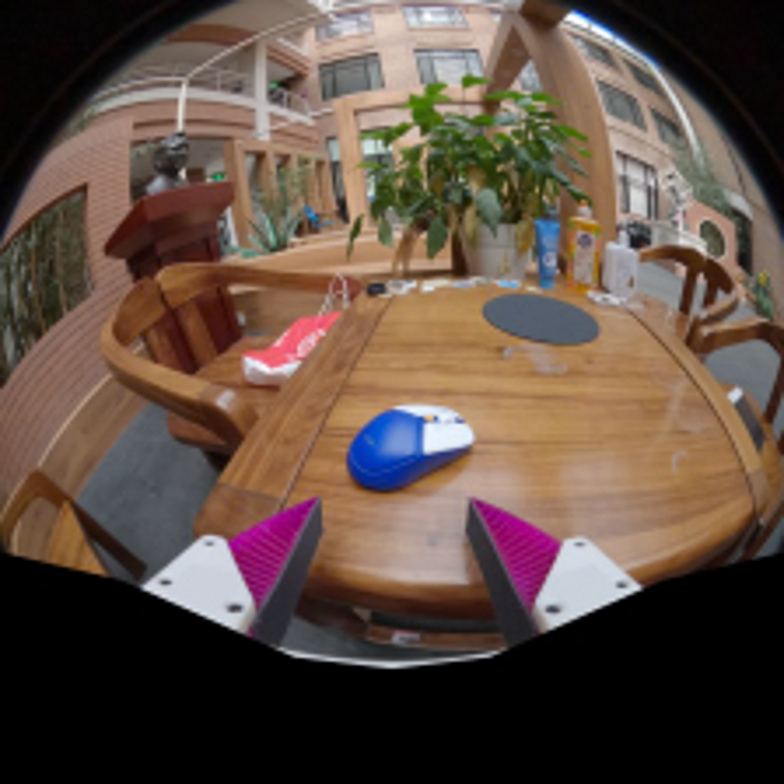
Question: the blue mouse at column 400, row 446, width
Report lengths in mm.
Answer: Roughly 56mm

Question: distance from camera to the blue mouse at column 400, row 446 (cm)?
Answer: Roughly 22.9cm

